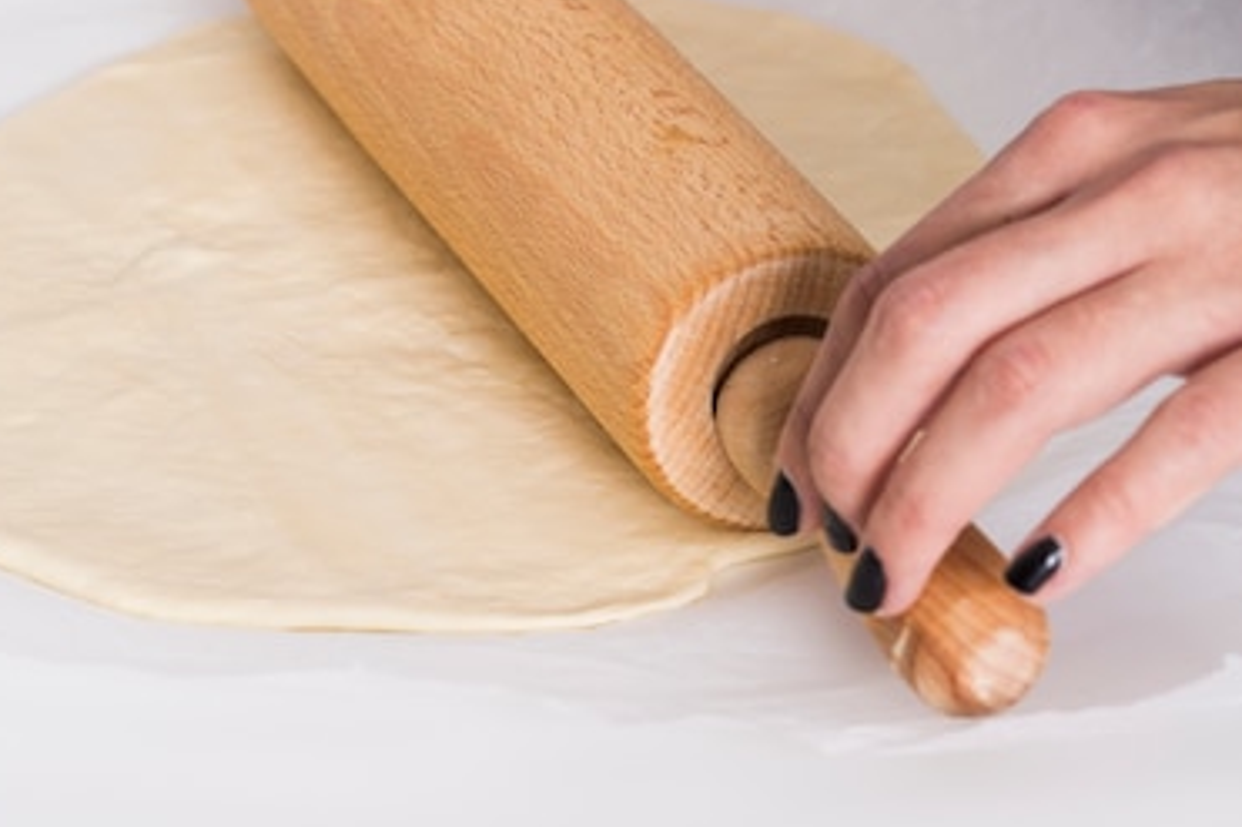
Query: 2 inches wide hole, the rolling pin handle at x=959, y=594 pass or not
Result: Yep.
